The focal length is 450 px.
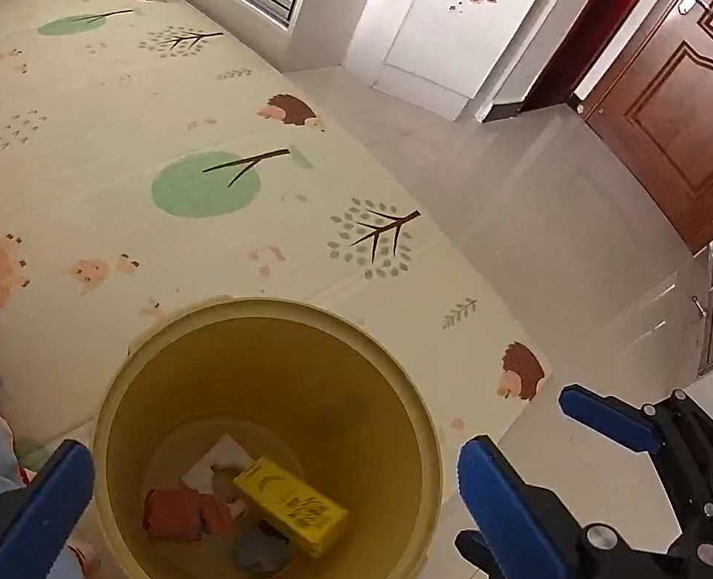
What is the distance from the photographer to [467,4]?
0.971 metres

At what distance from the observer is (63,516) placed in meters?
0.076

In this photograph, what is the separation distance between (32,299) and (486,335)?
784mm

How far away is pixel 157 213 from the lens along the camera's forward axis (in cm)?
69.5

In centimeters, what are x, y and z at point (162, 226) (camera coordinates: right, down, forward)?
(-31.1, -10.7, 68.5)

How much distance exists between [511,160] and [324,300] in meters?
0.910

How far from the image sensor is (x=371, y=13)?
3.542 ft

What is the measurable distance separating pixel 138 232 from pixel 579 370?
37.68 inches

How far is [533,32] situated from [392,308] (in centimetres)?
95.2

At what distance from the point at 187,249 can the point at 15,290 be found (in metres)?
0.281

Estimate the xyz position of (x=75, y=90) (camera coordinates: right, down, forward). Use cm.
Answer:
(-58.5, -44.9, 77.7)

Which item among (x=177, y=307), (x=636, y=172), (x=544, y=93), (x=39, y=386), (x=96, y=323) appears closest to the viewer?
(x=39, y=386)

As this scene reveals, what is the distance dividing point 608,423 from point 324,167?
814mm

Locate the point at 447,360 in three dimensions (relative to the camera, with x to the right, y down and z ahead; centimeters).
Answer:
(16.0, 12.1, 77.8)

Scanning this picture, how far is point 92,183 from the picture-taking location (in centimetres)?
67.4

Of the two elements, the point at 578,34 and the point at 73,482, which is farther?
the point at 578,34

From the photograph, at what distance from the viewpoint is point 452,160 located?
3.826 feet

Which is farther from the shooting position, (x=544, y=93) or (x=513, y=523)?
(x=544, y=93)

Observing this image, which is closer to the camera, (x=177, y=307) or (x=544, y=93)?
(x=177, y=307)

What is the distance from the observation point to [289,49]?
3.445ft

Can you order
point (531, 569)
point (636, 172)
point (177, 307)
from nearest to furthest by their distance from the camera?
point (531, 569) < point (177, 307) < point (636, 172)

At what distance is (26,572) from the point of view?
0.056m

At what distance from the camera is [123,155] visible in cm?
73.2
